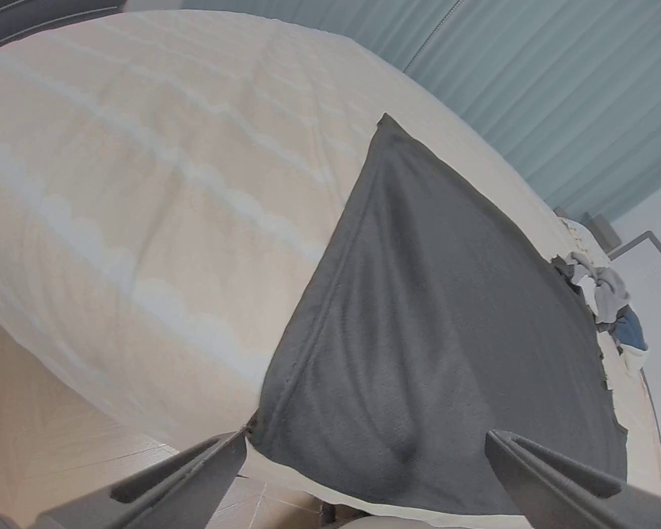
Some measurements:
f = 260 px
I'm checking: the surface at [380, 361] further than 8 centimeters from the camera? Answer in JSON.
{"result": true}
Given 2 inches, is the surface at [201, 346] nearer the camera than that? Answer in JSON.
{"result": false}
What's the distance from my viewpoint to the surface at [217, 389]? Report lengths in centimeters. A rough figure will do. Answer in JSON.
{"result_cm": 11}
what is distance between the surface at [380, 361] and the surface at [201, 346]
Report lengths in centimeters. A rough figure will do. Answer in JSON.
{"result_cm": 9}
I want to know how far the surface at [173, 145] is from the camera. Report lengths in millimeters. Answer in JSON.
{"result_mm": 161}
